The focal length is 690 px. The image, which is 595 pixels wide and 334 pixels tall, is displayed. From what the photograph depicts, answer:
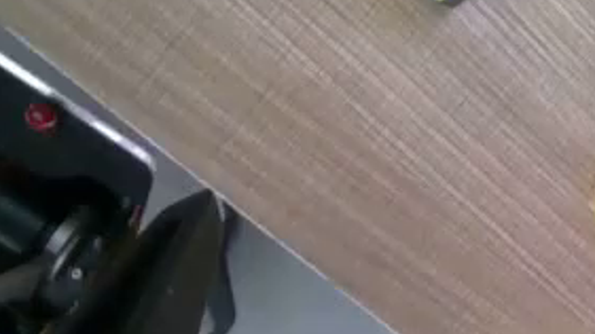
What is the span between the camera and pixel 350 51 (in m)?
0.299

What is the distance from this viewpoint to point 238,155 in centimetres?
30.6

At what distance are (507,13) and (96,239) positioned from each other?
77.8 centimetres

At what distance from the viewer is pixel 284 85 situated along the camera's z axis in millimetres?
302

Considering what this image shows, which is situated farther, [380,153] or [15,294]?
[15,294]

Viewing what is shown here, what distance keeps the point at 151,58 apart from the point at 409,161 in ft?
0.375

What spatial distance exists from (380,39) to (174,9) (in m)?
0.084

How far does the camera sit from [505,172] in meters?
0.300

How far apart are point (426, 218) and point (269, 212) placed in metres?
0.069

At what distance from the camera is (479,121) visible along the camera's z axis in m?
0.298

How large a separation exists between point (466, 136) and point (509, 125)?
0.020 metres

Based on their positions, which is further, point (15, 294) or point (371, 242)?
point (15, 294)

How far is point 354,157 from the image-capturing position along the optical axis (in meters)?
0.303

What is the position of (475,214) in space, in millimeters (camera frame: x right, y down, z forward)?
(80, 21, 302)

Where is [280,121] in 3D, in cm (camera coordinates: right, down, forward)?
(-0.5, -1.9, 30.3)

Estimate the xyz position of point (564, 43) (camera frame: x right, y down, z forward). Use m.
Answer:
(0.117, -0.055, 0.293)

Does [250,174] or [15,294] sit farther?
[15,294]

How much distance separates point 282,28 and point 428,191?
9.2cm

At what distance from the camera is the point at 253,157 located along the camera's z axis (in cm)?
30.6

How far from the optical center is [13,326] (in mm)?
1022

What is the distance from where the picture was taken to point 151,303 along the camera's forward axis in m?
0.098
